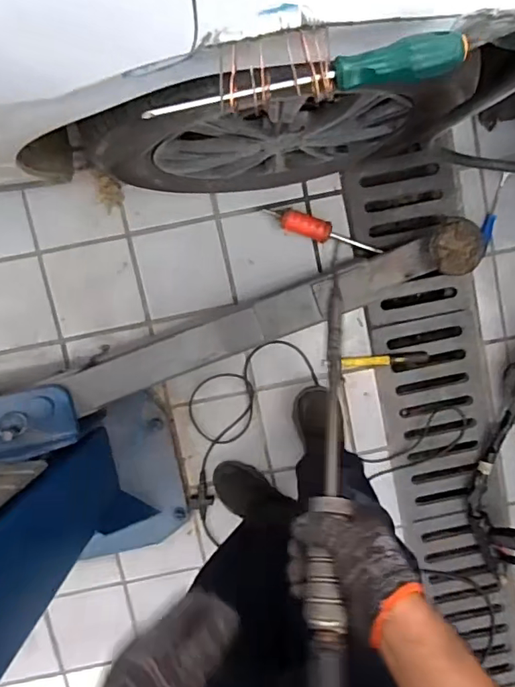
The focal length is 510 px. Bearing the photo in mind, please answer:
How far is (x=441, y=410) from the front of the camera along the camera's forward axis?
4.084 feet

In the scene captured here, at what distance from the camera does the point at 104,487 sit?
1.156m

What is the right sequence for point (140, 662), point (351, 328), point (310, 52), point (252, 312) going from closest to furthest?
point (310, 52)
point (140, 662)
point (252, 312)
point (351, 328)

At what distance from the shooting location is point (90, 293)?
3.977 ft

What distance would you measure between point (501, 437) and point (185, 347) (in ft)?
2.601

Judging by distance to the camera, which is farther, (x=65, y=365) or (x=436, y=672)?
(x=65, y=365)

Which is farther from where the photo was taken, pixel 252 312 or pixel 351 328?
pixel 351 328

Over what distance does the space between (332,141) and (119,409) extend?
751 millimetres

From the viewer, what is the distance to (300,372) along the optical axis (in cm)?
121.5

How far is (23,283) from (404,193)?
0.923m

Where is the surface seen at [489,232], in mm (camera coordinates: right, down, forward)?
(540, -259, 1165)

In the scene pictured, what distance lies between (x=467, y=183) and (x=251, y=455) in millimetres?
826

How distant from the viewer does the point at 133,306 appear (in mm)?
1193

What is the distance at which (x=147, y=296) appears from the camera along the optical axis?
3.970 ft

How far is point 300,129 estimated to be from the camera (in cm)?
81.3

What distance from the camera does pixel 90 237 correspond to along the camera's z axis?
1.185m

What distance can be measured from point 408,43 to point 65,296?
3.363 feet

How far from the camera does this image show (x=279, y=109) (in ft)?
2.253

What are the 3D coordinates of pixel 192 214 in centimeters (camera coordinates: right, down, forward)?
(-14.7, -29.7, 117.8)

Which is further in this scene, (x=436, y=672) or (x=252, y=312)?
(x=252, y=312)

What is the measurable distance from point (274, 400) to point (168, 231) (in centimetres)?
47.0

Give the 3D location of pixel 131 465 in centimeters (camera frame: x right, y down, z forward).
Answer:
(-29.9, 28.9, 123.5)

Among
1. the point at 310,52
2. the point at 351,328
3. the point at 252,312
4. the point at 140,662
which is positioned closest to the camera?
the point at 310,52
